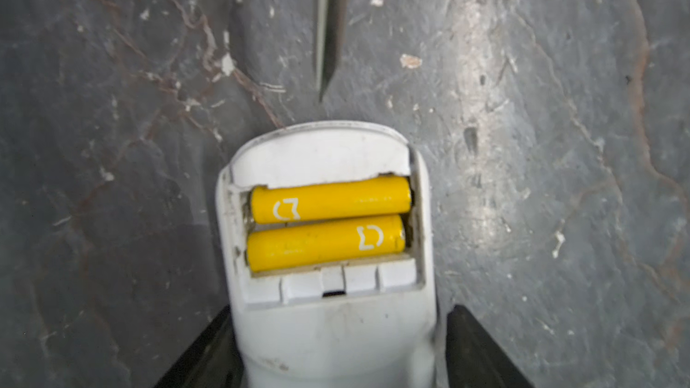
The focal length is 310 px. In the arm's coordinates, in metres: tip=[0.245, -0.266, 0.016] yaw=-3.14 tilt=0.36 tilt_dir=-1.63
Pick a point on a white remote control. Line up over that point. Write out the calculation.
White remote control: at (337, 350)
Where the gripper would land: (342, 327)
Error right in the picture ≈ -0.001 m
Error up in the picture ≈ 0.001 m
Picture right, in the arm's axes = (cos(yaw), sin(yaw)) = (cos(-3.14), sin(-3.14)) = (-1.000, -0.002)
Picture up, in the arm's axes = (-sin(yaw), cos(yaw)) = (0.002, -1.000)
Move = error right × picture right + error up × picture up = -0.001 × (-1.000, -0.002) + 0.001 × (0.002, -1.000) = (0.001, -0.001) m
Target = tip + move = (0.245, -0.266) + (0.001, -0.001) = (0.246, -0.267) m
Distance to move = √(0.001² + (-0.001)²) = 0.001 m
Lined up before the move (within 0.02 m)? 0.001 < 0.02, so yes
